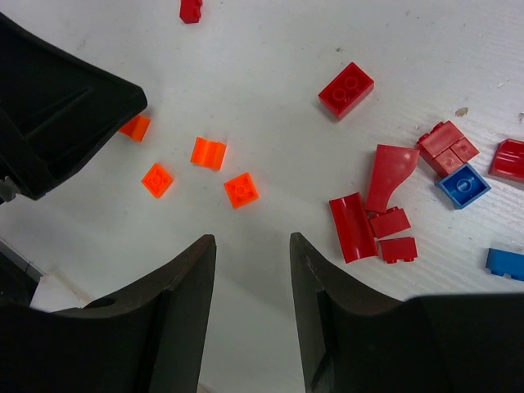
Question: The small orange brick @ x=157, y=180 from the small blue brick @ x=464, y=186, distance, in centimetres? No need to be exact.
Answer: 17 cm.

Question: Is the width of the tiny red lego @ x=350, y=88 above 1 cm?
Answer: Yes.

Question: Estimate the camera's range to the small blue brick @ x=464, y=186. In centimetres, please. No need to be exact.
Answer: 15 cm.

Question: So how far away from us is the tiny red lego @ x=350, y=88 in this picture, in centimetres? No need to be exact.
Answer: 16 cm.

